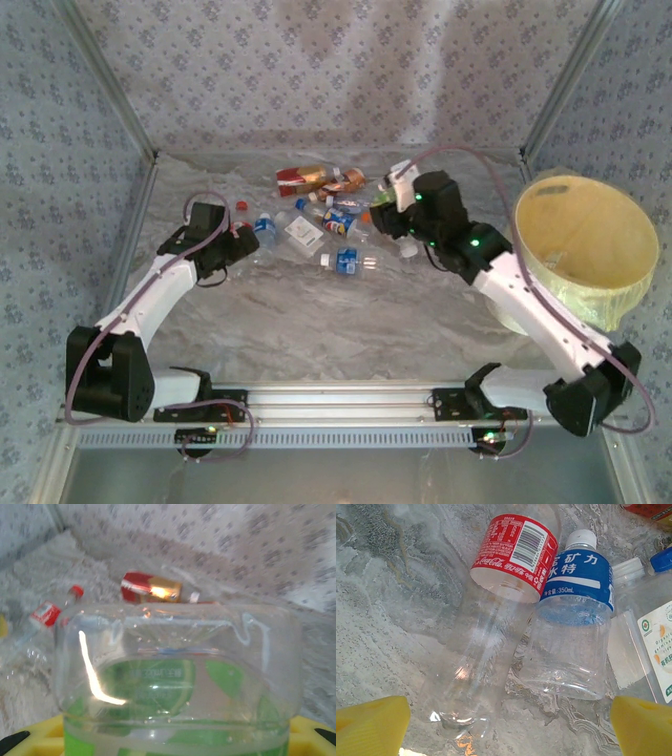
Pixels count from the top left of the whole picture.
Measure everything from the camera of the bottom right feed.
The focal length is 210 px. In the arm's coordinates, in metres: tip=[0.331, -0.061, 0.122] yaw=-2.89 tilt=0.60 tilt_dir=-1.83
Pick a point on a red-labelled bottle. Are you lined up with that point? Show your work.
Red-labelled bottle: pixel (493, 609)
Going straight down, the gripper lands at: (473, 675)
Offset right in the picture: about 0.019 m
Offset up in the picture: about 0.063 m
Picture right, in the arm's axes = (cos(yaw), sin(yaw)) = (cos(-2.89), sin(-2.89)) = (-0.969, -0.249)
Picture up, in the arm's axes = (-sin(yaw), cos(yaw)) = (0.249, -0.969)
Move = offset right * picture right + offset up * picture up = 0.019 * (-0.969, -0.249) + 0.063 * (0.249, -0.969) = (-0.003, -0.066) m
Target = tip + move = (0.331, -0.061) + (-0.003, -0.066) = (0.328, -0.127) m
Distance to move = sqrt((-0.003)^2 + (-0.066)^2) = 0.066 m
Lined up (within 0.02 m)? 0.066 >= 0.02, so no
